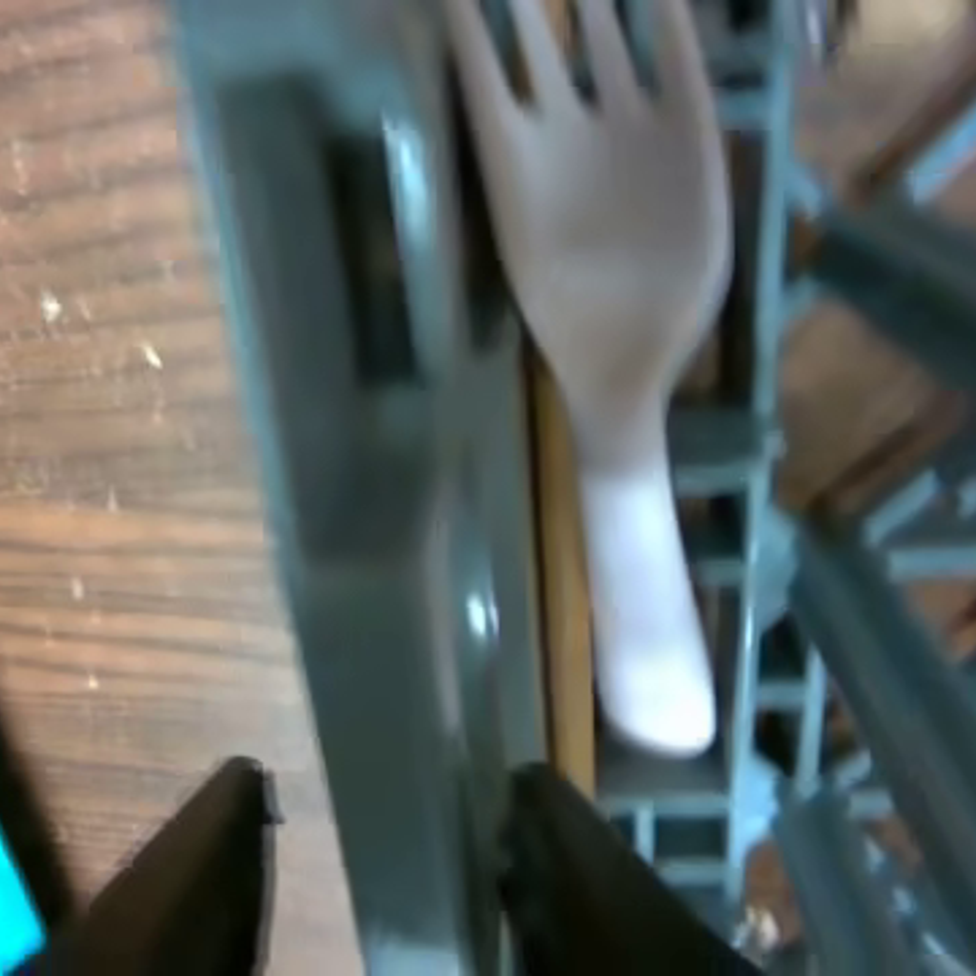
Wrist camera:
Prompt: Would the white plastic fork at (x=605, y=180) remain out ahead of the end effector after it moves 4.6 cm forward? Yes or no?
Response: No.

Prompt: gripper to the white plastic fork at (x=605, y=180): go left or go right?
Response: Right.

